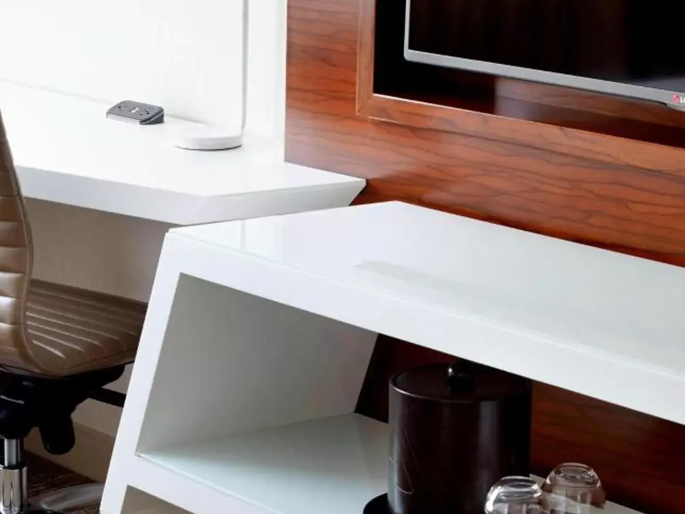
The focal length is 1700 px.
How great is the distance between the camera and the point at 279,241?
2.16 m

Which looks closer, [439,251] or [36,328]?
[439,251]

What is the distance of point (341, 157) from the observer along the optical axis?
248cm

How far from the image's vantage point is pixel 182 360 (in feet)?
7.33

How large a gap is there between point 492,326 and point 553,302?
114mm

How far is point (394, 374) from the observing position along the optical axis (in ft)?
7.72

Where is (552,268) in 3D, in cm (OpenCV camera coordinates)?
(25, 1, 204)

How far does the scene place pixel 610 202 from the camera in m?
2.13

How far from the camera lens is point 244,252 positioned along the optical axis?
2.09m

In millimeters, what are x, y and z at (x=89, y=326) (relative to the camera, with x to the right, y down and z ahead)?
(-381, 104, 2550)

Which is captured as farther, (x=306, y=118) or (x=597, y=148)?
(x=306, y=118)

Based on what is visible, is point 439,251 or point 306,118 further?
point 306,118

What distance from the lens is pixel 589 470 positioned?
2.02 m

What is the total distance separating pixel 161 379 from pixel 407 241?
369 millimetres

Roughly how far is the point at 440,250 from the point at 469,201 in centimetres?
20

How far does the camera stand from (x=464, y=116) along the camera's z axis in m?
2.27

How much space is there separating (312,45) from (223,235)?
0.42 metres

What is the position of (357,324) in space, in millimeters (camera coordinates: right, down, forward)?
(17, 76, 1928)

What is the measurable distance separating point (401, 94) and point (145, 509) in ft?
2.23

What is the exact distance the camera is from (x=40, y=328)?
98.8 inches

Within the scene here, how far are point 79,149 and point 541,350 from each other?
1.10 meters
